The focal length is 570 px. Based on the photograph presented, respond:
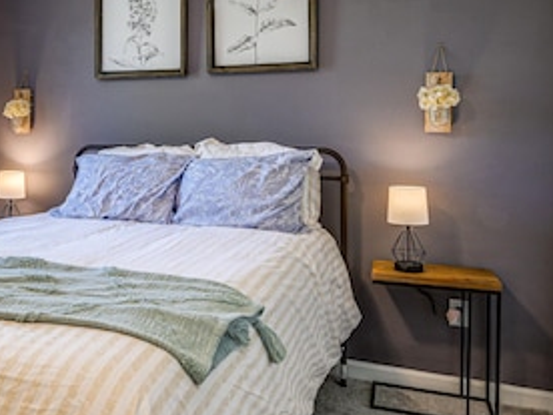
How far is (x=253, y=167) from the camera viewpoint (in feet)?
9.82

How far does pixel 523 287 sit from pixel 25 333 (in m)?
2.59

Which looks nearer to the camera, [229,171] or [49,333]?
[49,333]

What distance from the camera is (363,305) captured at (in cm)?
333

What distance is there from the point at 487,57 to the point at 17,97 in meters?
2.90

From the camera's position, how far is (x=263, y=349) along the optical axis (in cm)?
166

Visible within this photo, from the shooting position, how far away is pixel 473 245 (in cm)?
319

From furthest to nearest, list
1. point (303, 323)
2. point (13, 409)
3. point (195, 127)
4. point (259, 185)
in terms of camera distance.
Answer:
point (195, 127), point (259, 185), point (303, 323), point (13, 409)

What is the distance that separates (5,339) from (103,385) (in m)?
0.30

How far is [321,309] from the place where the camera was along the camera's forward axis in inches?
97.7

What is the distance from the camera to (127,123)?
3578 mm

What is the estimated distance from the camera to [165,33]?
3438mm

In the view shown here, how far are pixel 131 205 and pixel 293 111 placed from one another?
3.53ft

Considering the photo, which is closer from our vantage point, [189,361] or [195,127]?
[189,361]

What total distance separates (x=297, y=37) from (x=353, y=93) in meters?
0.45

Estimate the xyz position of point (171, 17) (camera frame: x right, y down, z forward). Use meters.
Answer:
(-0.66, -1.19, 3.42)

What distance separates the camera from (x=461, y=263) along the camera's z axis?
127 inches

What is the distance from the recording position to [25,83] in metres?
3.72

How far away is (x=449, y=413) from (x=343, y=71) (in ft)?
5.82

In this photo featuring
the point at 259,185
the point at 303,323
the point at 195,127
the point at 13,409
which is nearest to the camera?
the point at 13,409

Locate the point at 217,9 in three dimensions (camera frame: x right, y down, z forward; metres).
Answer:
(-0.36, -1.20, 3.34)

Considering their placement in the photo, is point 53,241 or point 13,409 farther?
point 53,241

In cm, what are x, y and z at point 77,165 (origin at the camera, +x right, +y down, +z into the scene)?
(-125, -26, 340)
